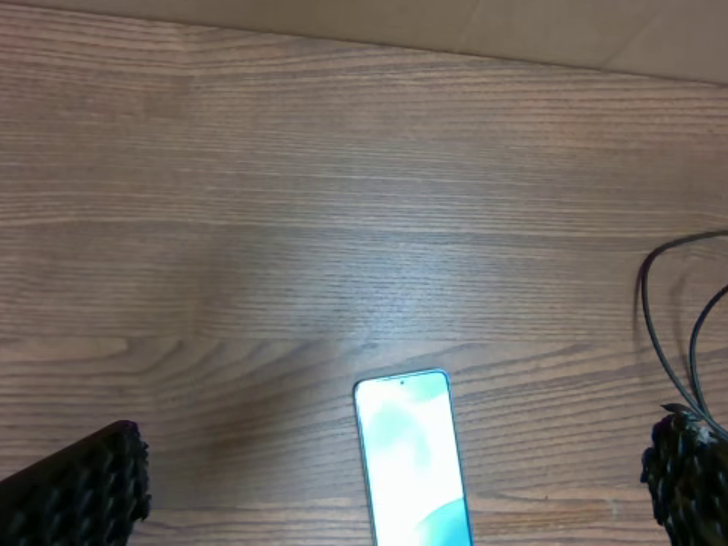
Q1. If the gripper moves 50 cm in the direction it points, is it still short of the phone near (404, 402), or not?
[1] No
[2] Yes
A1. 1

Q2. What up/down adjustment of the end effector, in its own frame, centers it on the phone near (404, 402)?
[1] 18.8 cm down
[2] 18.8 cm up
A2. 1

